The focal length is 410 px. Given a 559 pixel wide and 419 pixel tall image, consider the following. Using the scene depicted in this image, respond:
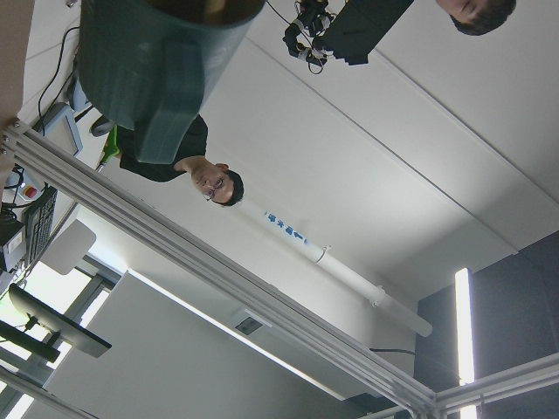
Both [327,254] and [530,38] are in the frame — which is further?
[327,254]

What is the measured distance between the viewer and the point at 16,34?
1.644 ft

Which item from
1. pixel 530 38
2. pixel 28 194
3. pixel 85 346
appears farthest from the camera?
pixel 530 38

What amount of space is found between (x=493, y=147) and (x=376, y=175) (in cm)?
72.4

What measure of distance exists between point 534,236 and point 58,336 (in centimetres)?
289.2

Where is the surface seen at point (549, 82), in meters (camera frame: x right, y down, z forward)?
(1.442, -0.693, 2.160)

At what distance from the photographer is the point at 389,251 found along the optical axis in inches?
126.41

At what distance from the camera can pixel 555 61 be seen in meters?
2.09

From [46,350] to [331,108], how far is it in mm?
1981

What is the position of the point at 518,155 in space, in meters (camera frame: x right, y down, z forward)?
(1.445, -0.340, 2.458)

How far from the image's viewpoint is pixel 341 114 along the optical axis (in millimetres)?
2566

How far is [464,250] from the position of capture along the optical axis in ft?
9.93

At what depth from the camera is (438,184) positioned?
271.8 cm

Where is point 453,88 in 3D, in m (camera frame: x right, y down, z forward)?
(0.981, -0.697, 2.293)

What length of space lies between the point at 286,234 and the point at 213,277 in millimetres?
2181

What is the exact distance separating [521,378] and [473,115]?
2.02 meters

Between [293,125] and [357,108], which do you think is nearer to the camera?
[357,108]

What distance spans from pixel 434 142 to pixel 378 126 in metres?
0.36

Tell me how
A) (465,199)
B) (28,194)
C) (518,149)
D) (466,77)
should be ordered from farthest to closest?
(465,199) → (518,149) → (466,77) → (28,194)

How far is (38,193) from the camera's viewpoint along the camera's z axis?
111.3 centimetres

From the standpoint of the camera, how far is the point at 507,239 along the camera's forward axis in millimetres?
2865

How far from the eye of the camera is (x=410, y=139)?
100.62 inches

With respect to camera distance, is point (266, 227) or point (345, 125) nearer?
point (345, 125)
